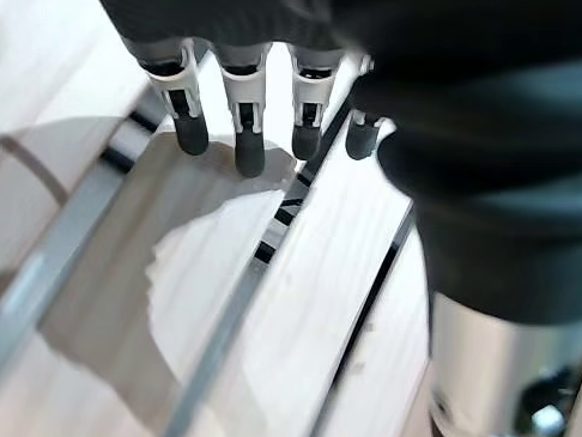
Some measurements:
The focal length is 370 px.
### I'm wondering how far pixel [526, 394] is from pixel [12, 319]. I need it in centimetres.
13.3 centimetres

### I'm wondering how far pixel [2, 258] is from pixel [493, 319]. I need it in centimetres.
12.7 centimetres

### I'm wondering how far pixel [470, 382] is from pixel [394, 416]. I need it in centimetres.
15.9 centimetres

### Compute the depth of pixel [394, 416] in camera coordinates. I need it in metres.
0.203 metres

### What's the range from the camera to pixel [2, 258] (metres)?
0.108 metres

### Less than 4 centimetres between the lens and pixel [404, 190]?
no

